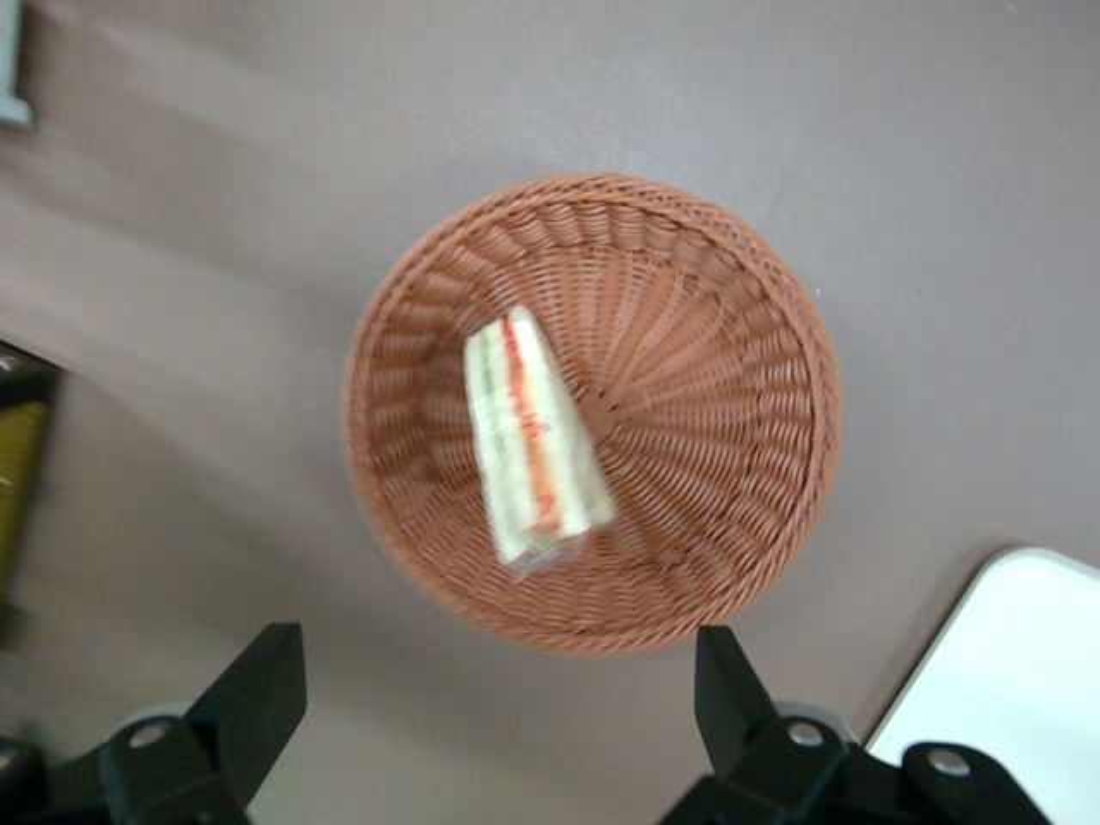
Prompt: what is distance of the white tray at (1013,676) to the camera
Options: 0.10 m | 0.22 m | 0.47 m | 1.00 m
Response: 0.47 m

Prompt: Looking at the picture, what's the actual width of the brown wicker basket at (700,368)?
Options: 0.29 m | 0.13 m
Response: 0.29 m

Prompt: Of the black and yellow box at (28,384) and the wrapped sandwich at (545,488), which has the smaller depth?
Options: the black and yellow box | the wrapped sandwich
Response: the wrapped sandwich

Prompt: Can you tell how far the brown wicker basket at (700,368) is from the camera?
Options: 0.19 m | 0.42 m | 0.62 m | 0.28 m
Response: 0.42 m

